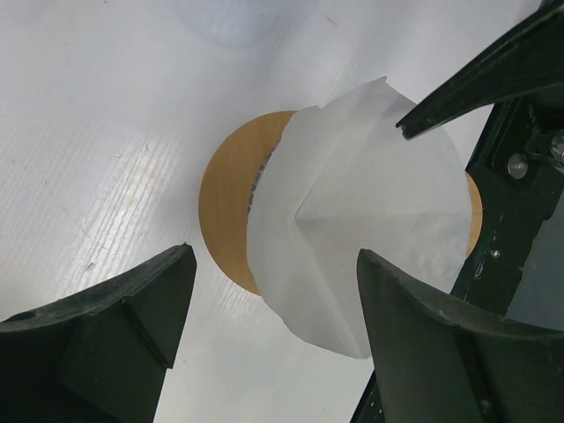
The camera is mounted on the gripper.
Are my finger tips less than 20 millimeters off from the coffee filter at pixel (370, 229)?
no

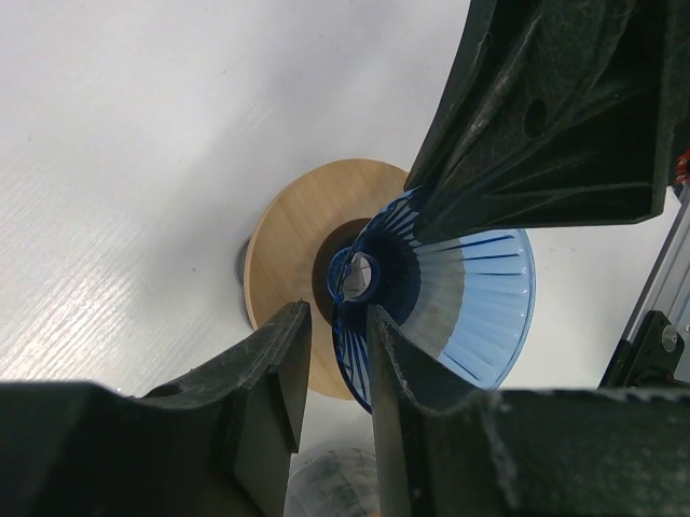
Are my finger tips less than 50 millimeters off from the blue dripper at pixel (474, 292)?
no

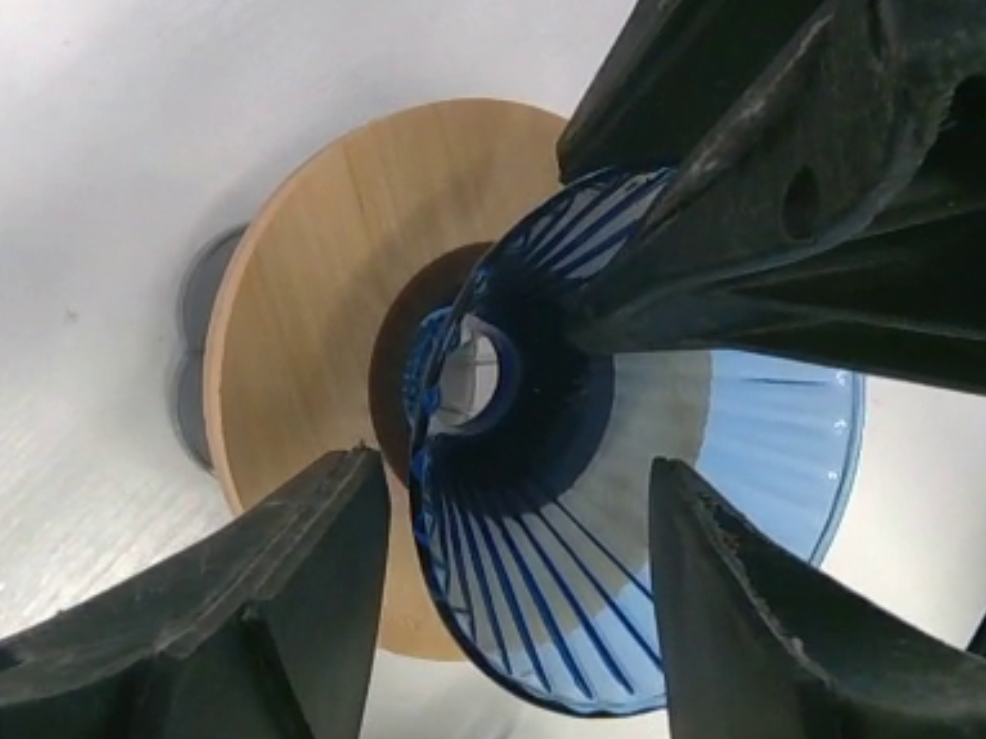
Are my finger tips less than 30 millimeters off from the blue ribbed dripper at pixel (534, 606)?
no

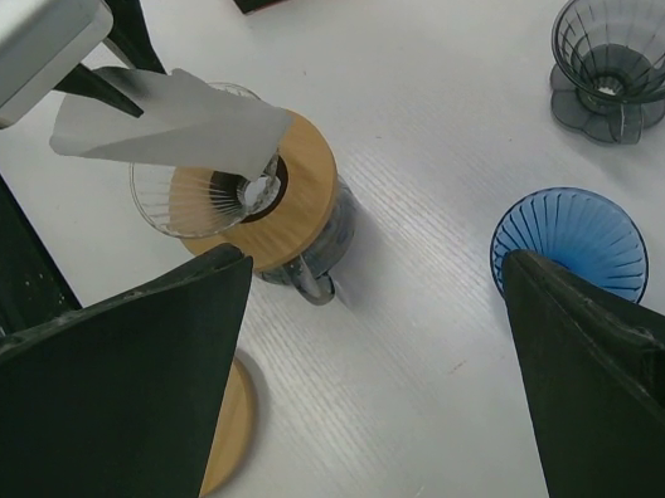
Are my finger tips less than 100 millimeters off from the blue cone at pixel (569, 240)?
no

